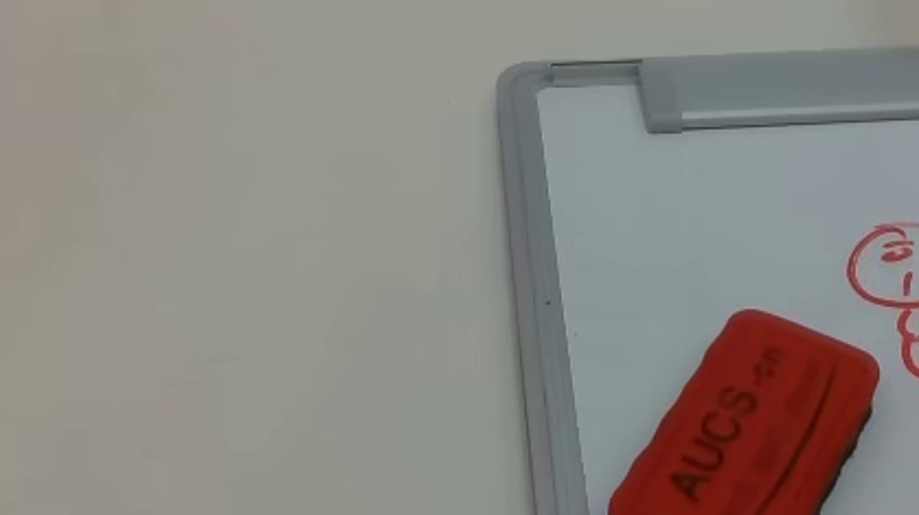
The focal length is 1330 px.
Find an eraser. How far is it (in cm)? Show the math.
Position in the image: (746, 461)
Edges: (665, 417), (824, 499)
Size in the image = sqrt((824 - 665)^2 + (499 - 417)^2) = 179 px
True size ≈ 5.8 cm
Distance = focal length * true size / size in the image = 1330 * 5.8 / 179 = 43.1 cm
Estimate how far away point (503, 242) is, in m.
0.525
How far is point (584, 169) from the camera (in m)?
0.553
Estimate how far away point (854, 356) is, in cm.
46.2
